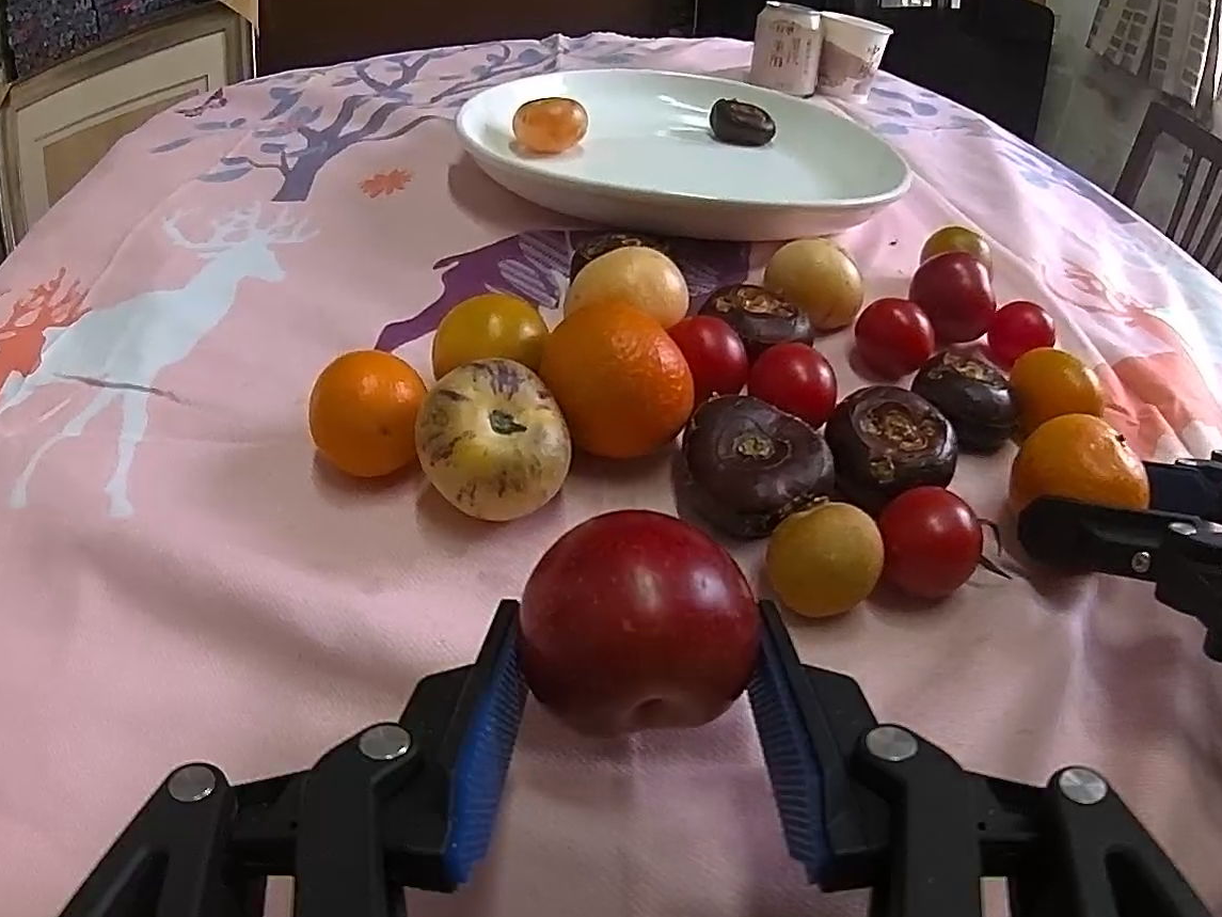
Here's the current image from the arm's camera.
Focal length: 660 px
Prompt: Answer right or left: where is the small mandarin at column 550, row 124 relative to the drink can at column 787, row 49 in the photo?
Response: left

Prompt: To end up at the paper cup at column 854, row 54, should the dark red plum at column 640, row 588 be nudged left or right?
Response: right

Prompt: If the robot picked up the paper cup at column 854, row 54, which way would it have to carry it in the image to reach the dark red plum at column 640, row 588, down or up?
Response: down

